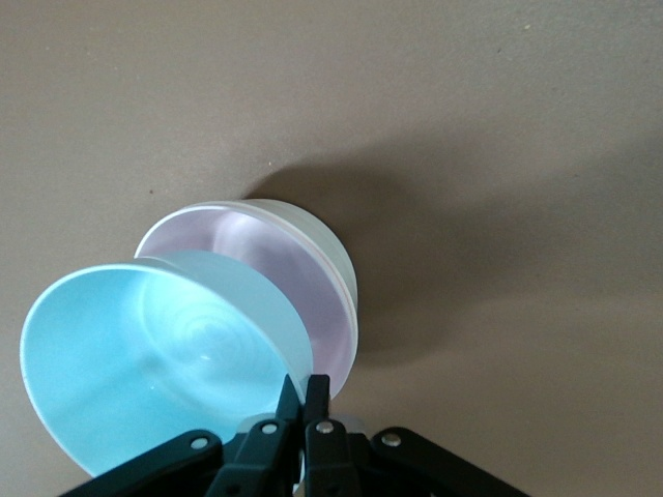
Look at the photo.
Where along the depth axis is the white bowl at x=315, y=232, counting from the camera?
19.9 cm
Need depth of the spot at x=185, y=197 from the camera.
23.2 cm
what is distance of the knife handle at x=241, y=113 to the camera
No knife handle in this image
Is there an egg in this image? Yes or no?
No
